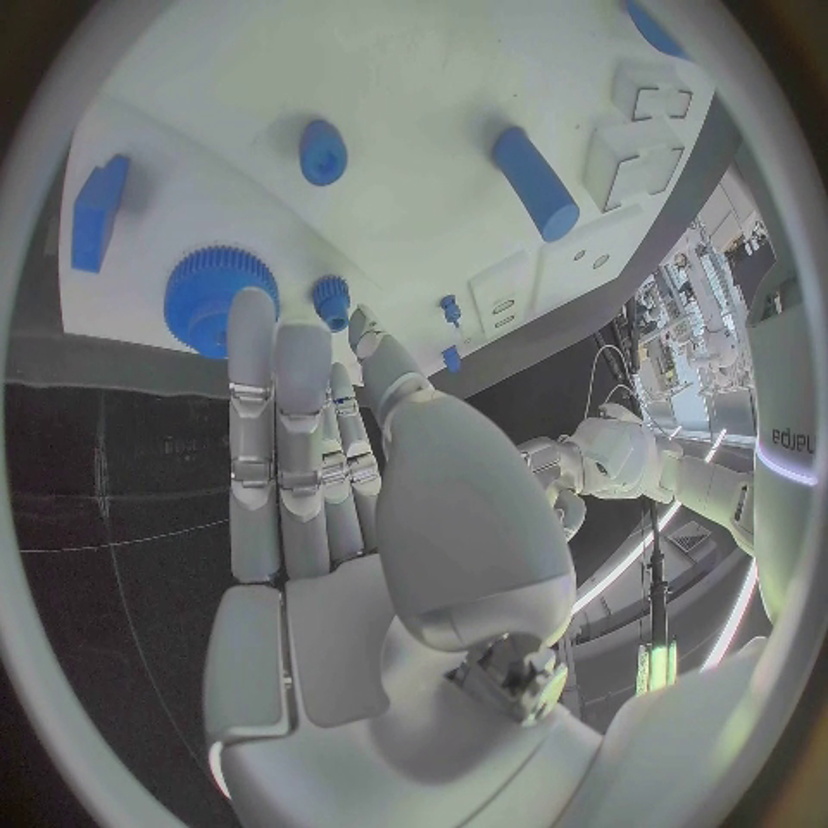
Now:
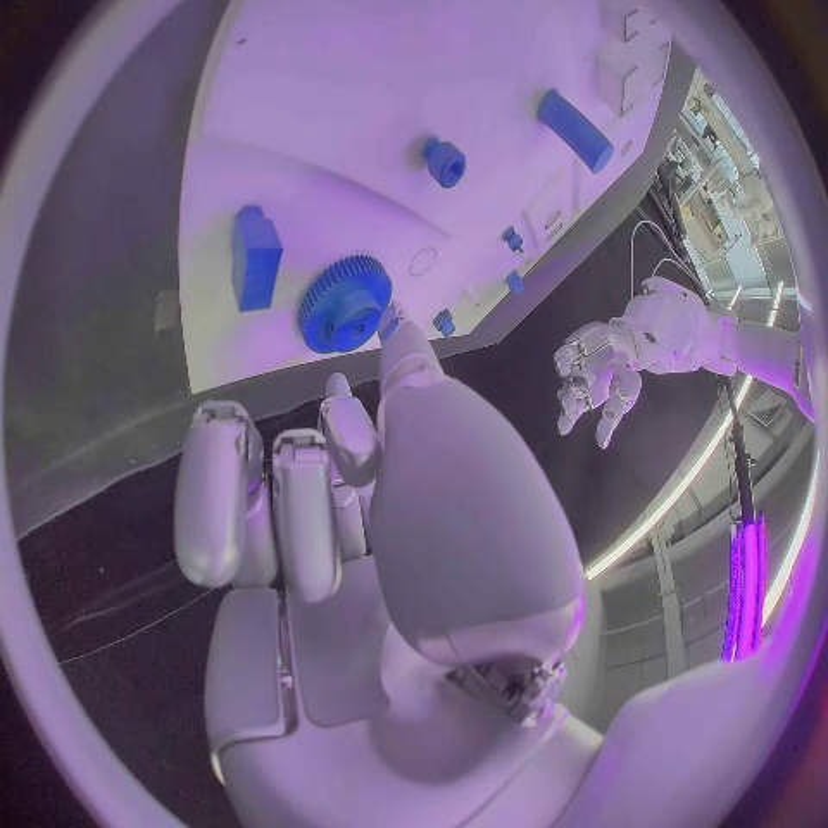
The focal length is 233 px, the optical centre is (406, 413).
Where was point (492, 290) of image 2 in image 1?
[424, 358]
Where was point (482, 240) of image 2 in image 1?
[411, 296]
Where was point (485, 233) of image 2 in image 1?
[416, 289]
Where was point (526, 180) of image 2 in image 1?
[477, 245]
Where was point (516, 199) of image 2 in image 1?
[461, 263]
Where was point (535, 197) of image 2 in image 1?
[486, 271]
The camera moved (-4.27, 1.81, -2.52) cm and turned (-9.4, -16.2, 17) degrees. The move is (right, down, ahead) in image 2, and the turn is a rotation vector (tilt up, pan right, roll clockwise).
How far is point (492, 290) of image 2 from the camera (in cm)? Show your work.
Match in image 1: (424, 358)
Lens distortion: too large to triangulate
Depth ≈ 30.1 cm
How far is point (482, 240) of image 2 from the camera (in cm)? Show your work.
Match in image 1: (411, 296)
Lens distortion: too large to triangulate
Depth ≈ 17.7 cm
